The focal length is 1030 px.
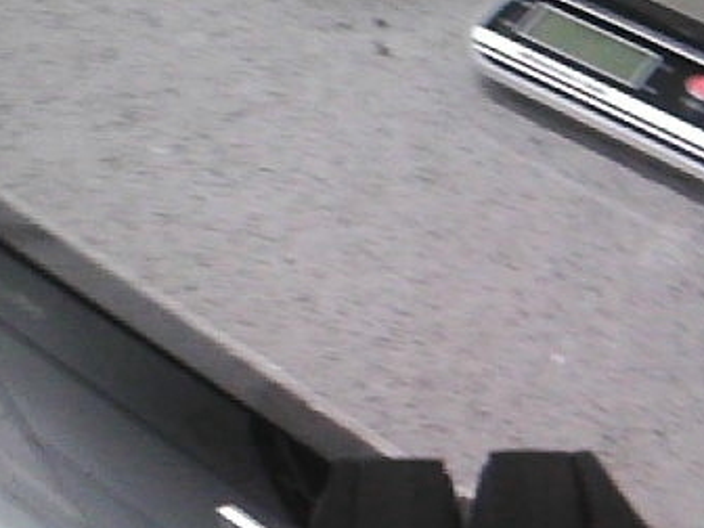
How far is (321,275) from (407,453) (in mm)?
77

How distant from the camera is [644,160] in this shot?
1.317 ft

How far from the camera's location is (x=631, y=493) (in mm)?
321

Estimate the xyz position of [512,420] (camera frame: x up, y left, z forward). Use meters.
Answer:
(-0.051, -0.053, 0.337)

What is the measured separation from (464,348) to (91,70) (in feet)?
0.656

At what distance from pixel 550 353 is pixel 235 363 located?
10.8 centimetres

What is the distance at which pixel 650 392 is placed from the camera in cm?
34.1

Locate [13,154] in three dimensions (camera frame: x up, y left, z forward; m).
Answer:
(0.042, 0.129, 0.410)

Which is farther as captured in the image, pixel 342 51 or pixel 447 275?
pixel 342 51

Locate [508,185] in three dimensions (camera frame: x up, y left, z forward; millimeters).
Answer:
(30, -60, 395)

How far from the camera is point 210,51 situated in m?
0.442

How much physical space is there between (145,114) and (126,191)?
0.132ft

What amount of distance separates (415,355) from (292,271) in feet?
0.185

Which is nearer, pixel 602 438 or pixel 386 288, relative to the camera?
pixel 602 438

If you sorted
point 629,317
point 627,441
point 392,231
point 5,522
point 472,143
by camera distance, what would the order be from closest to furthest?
point 627,441, point 629,317, point 392,231, point 472,143, point 5,522

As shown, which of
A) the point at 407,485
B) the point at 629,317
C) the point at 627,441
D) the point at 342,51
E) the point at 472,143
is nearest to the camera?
the point at 407,485

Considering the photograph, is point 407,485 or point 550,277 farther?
point 550,277

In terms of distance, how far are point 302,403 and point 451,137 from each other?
12.9 centimetres

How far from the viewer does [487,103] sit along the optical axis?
0.421 meters

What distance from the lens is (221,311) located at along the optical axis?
36.5cm

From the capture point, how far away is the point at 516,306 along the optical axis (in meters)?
0.363

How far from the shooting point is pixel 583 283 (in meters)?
0.367

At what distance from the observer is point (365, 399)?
0.343 meters
